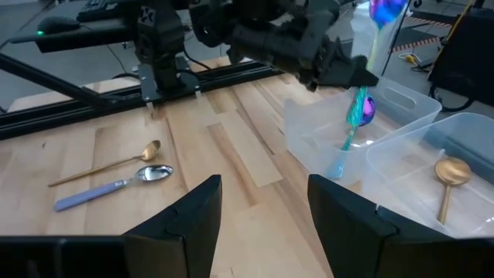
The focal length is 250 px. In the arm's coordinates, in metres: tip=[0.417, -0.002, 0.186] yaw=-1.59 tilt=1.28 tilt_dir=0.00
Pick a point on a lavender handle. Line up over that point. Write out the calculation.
Lavender handle: at (69, 201)
Going straight down, the gripper lands: below the image
Gap right in the image: about -0.267 m
Gap up in the image: about 0.150 m
Image right, in the arm's axes = (cos(yaw), sin(yaw)) = (cos(-1.59), sin(-1.59)) = (-0.019, -1.000)
Image up, in the arm's axes = (-sin(yaw), cos(yaw)) = (1.000, -0.019)
Move = gap right * image right + gap up * image up = -0.267 * (-0.019, -1.000) + 0.150 * (1.000, -0.019) = (0.155, 0.264) m
Goal = tip + move = (0.417, -0.002) + (0.155, 0.264) = (0.572, 0.262) m
Length of the move = sqrt(0.155^2 + 0.264^2) = 0.306 m
Lined up before the move (within 0.02 m)? 0.306 >= 0.02, so no
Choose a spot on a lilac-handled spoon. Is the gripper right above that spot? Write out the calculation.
Lilac-handled spoon: at (151, 173)
Going straight down, the gripper lands: below the image
Gap right in the image: about -0.164 m
Gap up in the image: about 0.197 m
Image right, in the arm's axes = (cos(yaw), sin(yaw)) = (cos(-1.59), sin(-1.59)) = (-0.019, -1.000)
Image up, in the arm's axes = (-sin(yaw), cos(yaw)) = (1.000, -0.019)
Move = gap right * image right + gap up * image up = -0.164 * (-0.019, -1.000) + 0.197 * (1.000, -0.019) = (0.200, 0.160) m
Goal = tip + move = (0.417, -0.002) + (0.200, 0.160) = (0.617, 0.158) m
Length of the move = sqrt(0.200^2 + 0.160^2) = 0.256 m
Lined up (within 0.02 m)? 0.256 >= 0.02, so no
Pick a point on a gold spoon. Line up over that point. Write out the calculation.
Gold spoon: at (150, 151)
Going straight down, the gripper lands: below the image
Gap right in the image: about -0.176 m
Gap up in the image: about 0.239 m
Image right, in the arm's axes = (cos(yaw), sin(yaw)) = (cos(-1.59), sin(-1.59)) = (-0.019, -1.000)
Image up, in the arm's axes = (-sin(yaw), cos(yaw)) = (1.000, -0.019)
Move = gap right * image right + gap up * image up = -0.176 * (-0.019, -1.000) + 0.239 * (1.000, -0.019) = (0.242, 0.171) m
Goal = tip + move = (0.417, -0.002) + (0.242, 0.171) = (0.659, 0.169) m
Length of the move = sqrt(0.242^2 + 0.171^2) = 0.296 m
Lined up before the move (within 0.02 m)? 0.296 >= 0.02, so no
